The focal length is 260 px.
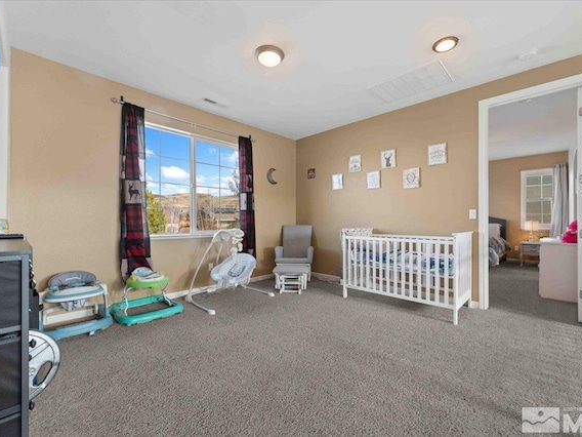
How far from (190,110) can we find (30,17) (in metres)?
1.64

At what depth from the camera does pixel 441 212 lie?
3.19m

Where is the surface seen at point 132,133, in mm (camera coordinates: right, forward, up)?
(-1774, 3025, 953)

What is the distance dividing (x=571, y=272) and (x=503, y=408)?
2.91m

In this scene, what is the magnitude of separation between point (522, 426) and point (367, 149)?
11.1ft

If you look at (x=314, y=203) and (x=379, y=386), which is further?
(x=314, y=203)

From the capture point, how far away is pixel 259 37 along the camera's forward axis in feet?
7.22

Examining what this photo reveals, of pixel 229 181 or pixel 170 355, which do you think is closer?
pixel 170 355

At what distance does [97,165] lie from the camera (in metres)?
2.88

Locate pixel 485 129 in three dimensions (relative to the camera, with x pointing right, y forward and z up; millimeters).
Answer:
(2176, 2846, 990)

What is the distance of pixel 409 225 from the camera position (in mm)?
3488

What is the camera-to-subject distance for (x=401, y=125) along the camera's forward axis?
353cm

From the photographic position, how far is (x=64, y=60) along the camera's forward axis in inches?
103

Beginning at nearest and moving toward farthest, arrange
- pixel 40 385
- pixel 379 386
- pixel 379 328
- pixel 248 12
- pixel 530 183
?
pixel 40 385 < pixel 379 386 < pixel 248 12 < pixel 379 328 < pixel 530 183

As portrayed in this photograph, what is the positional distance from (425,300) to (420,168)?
1661mm

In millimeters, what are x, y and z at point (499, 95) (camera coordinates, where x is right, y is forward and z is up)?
(2247, 2732, 1316)

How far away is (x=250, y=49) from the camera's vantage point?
2.36 meters

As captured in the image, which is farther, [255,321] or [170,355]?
[255,321]

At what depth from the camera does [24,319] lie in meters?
0.87

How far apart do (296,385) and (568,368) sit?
71.6 inches

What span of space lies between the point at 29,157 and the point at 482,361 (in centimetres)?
411

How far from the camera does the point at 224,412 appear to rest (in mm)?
1400

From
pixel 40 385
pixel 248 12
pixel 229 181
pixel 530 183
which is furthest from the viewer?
pixel 530 183
